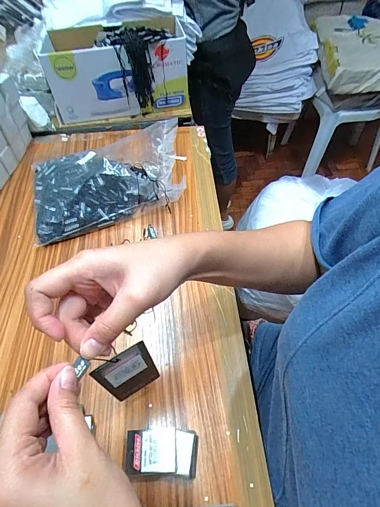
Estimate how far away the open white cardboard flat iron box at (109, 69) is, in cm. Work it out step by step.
Edges: (42, 68), (186, 68)
True size ≈ 29.6 cm
Size in the image = 186 − 42 = 144 px
Focal length ≈ 310 px
Distance from the camera = focal length × true size ÷ size in the image = 310 × 29.6 ÷ 144 = 63.7 cm
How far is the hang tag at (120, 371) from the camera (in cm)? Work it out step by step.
Edges: (91, 377), (144, 342)
True size ≈ 5.8 cm
Size in the image = √((144 − 91)² + (377 − 342)²) = 64 px
Distance from the camera = focal length × true size ÷ size in the image = 310 × 5.8 ÷ 64 = 28.1 cm
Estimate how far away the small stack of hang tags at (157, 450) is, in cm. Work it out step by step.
Edges: (126, 453), (197, 453)
True size ≈ 7.4 cm
Size in the image = 197 − 126 = 71 px
Distance from the camera = focal length × true size ÷ size in the image = 310 × 7.4 ÷ 71 = 32.3 cm
